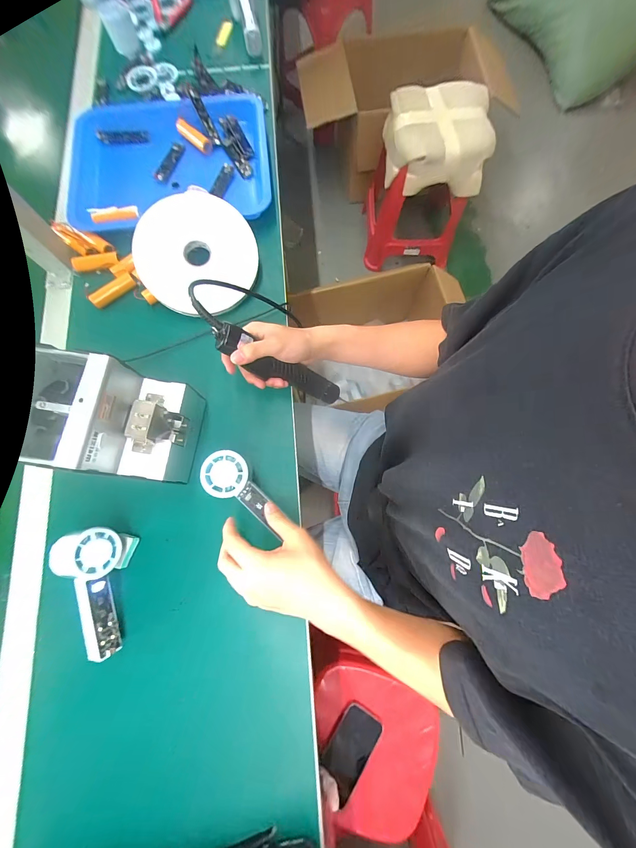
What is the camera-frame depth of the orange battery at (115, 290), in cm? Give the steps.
Opposite edges: (92, 304), (134, 276)
Real size parallel to the image plane ≈ 8.1 cm
Size in the image = sqrt((134 - 92)^2 + (304 - 276)^2) = 50 px
Focal length ≈ 310 px
Depth = focal length * real size / size in the image = 310 * 8.1 / 50 = 50.2 cm
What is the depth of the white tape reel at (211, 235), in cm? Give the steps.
Opposite edges: (193, 187), (193, 317)
Real size parallel to the image plane ≈ 19.6 cm
Size in the image = 317 - 187 = 130 px
Depth = focal length * real size / size in the image = 310 * 19.6 / 130 = 46.7 cm
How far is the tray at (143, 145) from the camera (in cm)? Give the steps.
Opposite edges: (70, 171), (269, 154)
Real size parallel to the image plane ≈ 34.5 cm
Size in the image = sqrt((269 - 70)^2 + (171 - 154)^2) = 200 px
Depth = focal length * real size / size in the image = 310 * 34.5 / 200 = 53.5 cm
